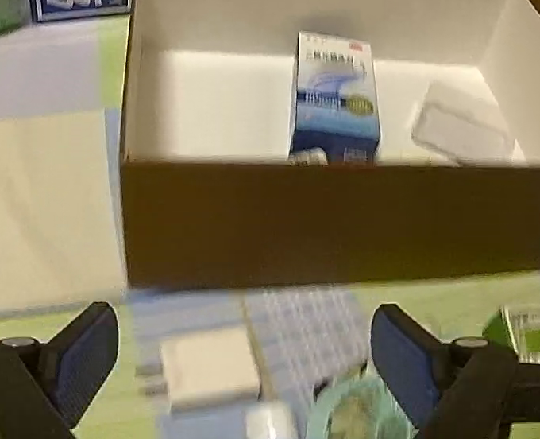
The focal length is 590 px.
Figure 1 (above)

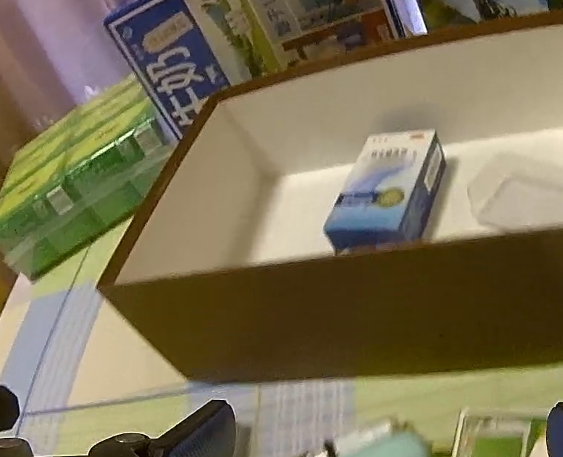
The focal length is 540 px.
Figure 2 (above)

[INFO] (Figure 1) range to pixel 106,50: 50.5 centimeters
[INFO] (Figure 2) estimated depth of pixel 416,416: 32.2 centimeters
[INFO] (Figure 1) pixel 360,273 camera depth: 38.1 centimeters
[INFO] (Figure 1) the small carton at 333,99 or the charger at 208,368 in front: the charger
